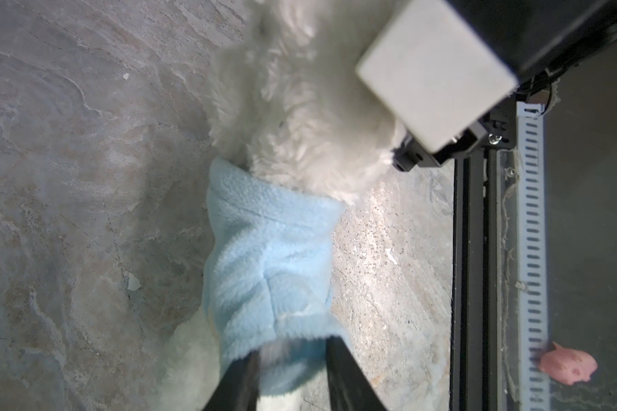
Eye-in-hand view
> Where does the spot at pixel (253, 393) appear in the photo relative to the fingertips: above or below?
below
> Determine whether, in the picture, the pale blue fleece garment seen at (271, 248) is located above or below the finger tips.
above
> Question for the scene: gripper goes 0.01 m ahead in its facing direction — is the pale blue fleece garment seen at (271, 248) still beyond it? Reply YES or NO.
YES
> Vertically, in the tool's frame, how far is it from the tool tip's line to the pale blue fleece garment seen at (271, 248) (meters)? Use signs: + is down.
-0.028
